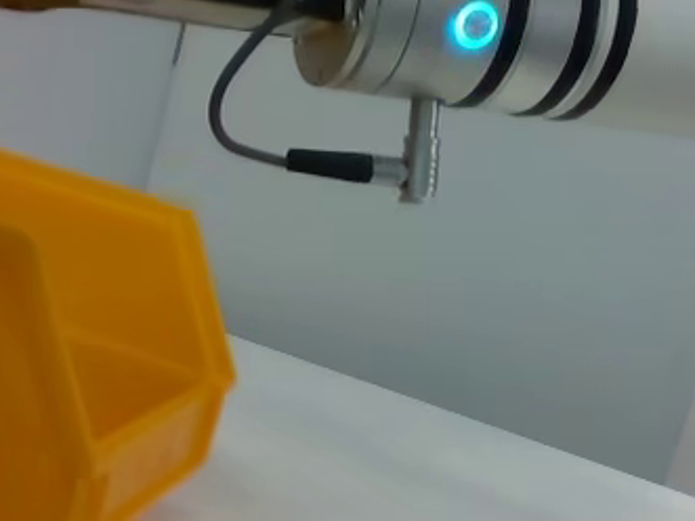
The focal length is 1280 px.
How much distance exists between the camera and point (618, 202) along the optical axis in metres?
0.823

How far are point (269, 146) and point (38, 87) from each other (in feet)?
0.611

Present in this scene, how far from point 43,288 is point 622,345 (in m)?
0.544

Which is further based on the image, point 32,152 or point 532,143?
point 532,143

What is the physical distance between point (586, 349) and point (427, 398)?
108 millimetres

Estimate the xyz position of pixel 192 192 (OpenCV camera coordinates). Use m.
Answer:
(-0.106, -0.047, 0.867)

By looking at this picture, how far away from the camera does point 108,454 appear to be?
15.12 inches

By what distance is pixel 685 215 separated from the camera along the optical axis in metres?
0.821

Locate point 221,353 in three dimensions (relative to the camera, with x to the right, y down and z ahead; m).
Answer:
(-0.049, 0.037, 0.496)

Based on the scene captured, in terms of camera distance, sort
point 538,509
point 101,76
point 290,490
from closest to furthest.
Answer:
1. point 290,490
2. point 538,509
3. point 101,76

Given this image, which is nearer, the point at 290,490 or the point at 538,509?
the point at 290,490

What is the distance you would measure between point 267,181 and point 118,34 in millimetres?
145

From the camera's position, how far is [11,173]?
502 millimetres

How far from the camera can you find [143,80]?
82.8cm

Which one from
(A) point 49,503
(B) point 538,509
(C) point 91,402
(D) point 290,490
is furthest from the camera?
(B) point 538,509

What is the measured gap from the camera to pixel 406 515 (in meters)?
0.584

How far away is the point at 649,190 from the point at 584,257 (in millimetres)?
58

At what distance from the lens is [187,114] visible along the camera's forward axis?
33.81 inches

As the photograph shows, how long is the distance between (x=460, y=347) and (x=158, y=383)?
1.275 ft

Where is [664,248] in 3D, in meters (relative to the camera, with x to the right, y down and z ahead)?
(0.200, -0.007, 0.825)

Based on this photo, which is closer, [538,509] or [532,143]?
[538,509]

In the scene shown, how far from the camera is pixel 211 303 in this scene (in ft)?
1.627

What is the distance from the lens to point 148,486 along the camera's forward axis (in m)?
0.442
